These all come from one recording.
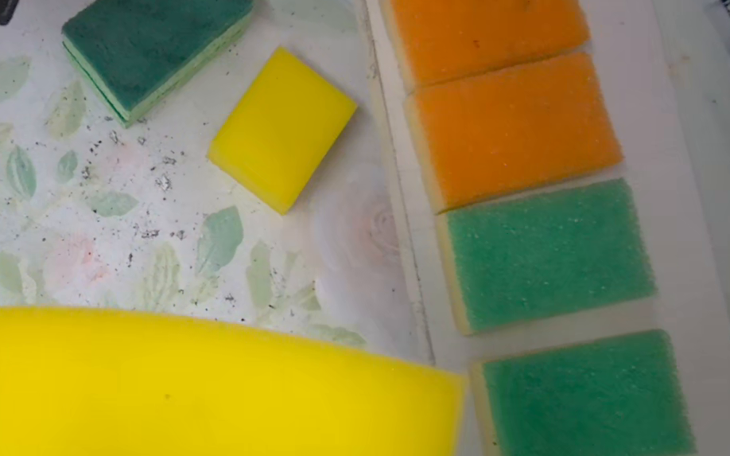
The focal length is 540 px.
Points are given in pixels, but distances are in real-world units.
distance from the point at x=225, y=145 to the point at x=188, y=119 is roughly 1.9 inches
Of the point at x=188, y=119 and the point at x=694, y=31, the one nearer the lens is the point at x=188, y=119.
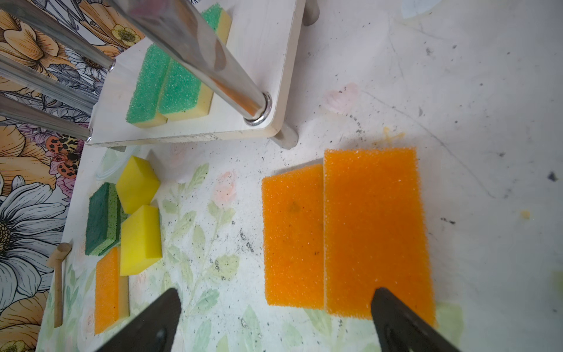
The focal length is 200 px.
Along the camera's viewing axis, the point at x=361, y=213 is 5.8 inches out.
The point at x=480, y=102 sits 5.9 inches from the camera.
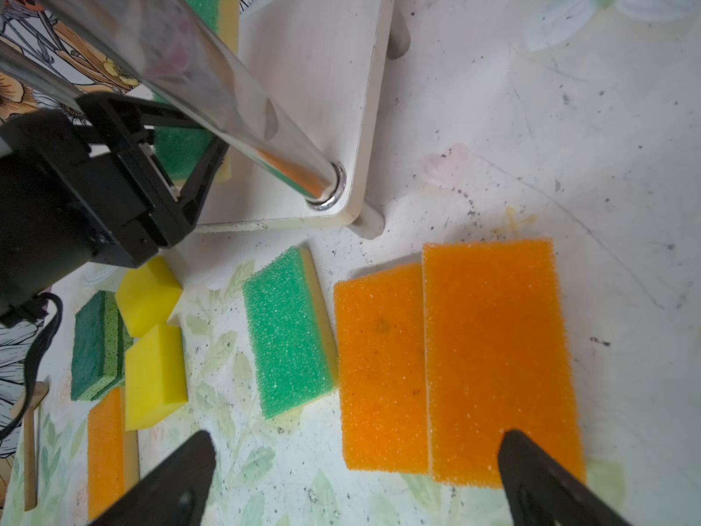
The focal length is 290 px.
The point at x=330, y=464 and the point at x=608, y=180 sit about 9.7 inches from each other.
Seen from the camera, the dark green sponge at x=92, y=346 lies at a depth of 14.5 inches.
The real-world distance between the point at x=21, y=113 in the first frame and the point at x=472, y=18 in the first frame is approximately 12.0 inches.
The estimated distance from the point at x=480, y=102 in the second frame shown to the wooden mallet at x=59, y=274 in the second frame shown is 32.7 inches.
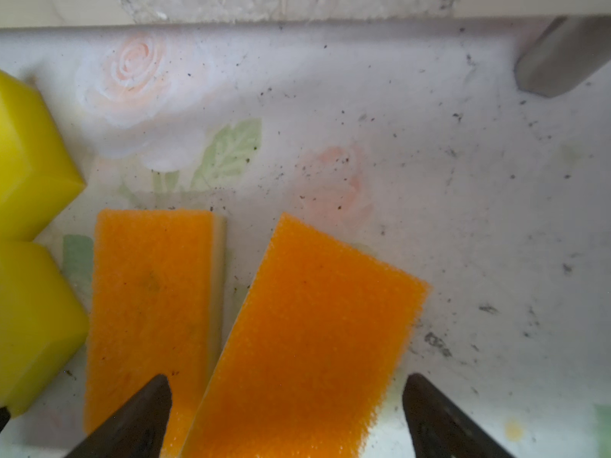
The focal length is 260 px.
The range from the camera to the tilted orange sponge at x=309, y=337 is 4.3 inches.
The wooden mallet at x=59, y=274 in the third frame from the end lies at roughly 19.6 inches from the camera.
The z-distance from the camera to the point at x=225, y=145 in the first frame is 14.2 inches.
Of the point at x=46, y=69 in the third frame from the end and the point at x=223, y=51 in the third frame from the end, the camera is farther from the point at x=46, y=69 in the third frame from the end.
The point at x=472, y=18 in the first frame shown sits 14.7 inches from the camera.
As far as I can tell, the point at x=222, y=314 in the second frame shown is 9.0 inches from the camera.
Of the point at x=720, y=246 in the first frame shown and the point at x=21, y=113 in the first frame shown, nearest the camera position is the point at x=21, y=113 in the first frame shown.
